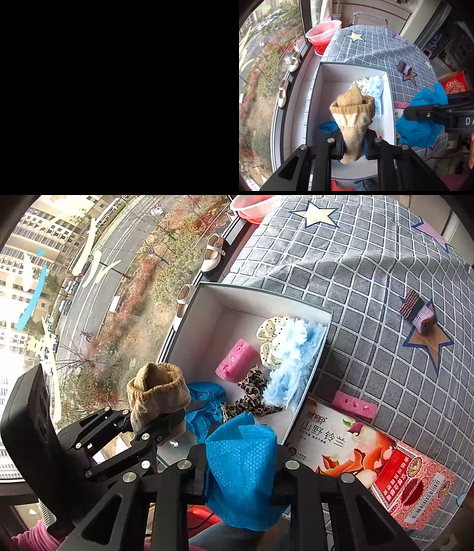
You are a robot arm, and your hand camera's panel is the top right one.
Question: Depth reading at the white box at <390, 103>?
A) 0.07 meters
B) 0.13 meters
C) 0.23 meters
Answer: C) 0.23 meters

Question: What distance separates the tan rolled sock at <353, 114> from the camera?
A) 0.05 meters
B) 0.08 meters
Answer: B) 0.08 meters

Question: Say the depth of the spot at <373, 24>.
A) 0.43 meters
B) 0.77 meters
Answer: B) 0.77 meters

